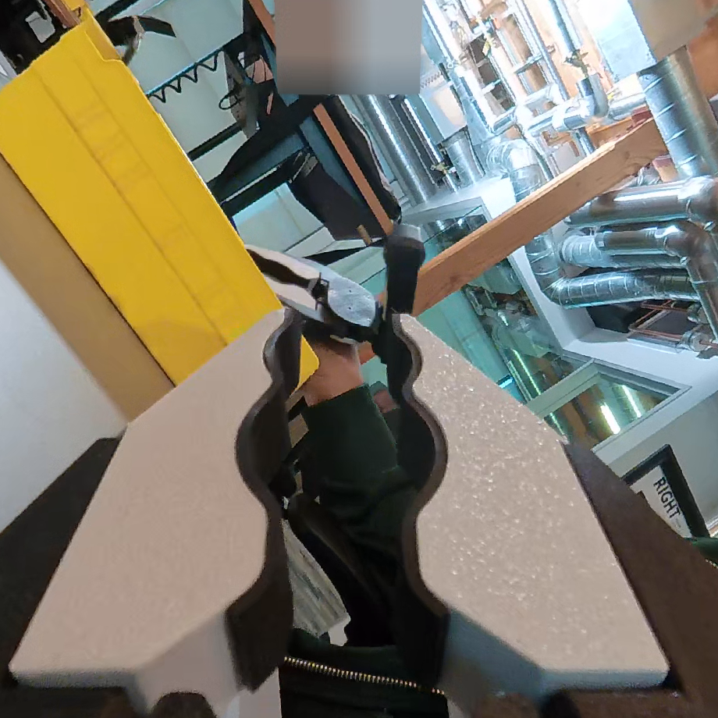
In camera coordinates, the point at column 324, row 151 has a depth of 73 inches.
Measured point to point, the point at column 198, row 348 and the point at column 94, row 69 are 8 inches apart.
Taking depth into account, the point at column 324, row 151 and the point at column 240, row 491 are 74 inches apart.
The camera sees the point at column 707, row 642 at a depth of 3 inches.
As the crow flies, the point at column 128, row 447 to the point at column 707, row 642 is 3 inches.
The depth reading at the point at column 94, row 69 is 16 inches.
